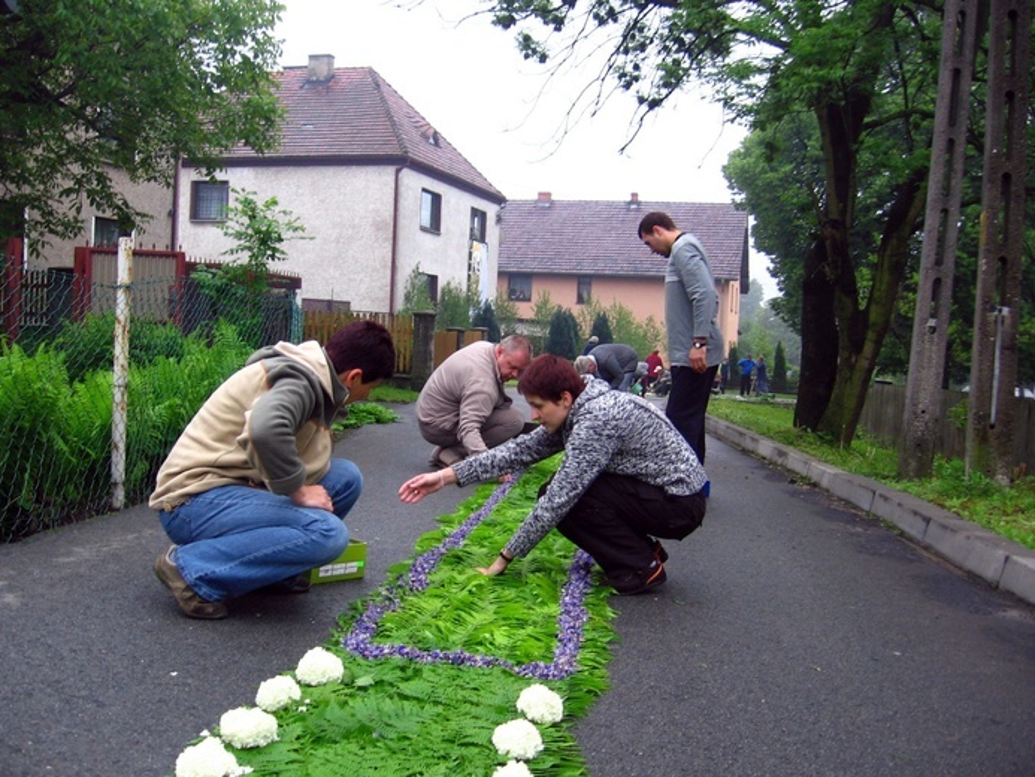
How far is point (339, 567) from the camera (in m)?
5.184
